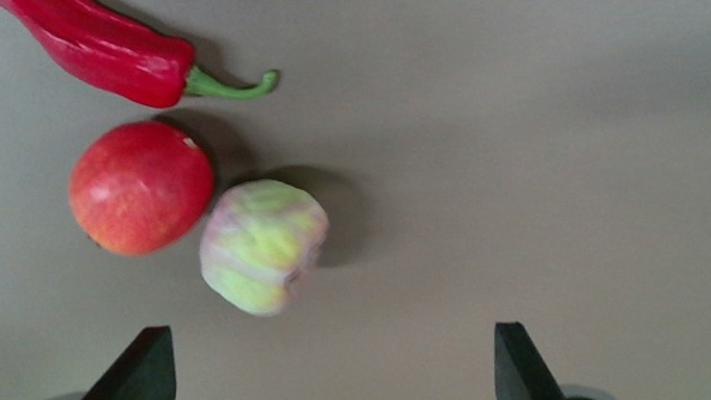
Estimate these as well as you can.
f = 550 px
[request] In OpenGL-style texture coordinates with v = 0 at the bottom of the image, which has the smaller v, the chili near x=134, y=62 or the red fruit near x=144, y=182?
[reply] the red fruit
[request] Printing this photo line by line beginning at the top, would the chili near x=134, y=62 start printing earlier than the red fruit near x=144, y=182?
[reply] yes
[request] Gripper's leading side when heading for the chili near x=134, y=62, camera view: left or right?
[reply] left
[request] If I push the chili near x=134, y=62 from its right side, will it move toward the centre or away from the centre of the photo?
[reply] away from the centre
